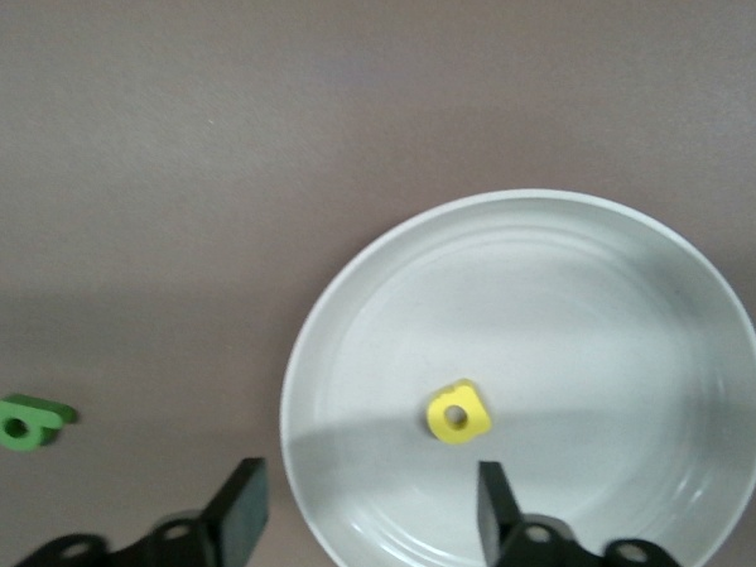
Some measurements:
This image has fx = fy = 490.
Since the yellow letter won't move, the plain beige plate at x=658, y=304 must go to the left in the image to meet it.
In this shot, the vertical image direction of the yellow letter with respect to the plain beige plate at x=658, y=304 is down.
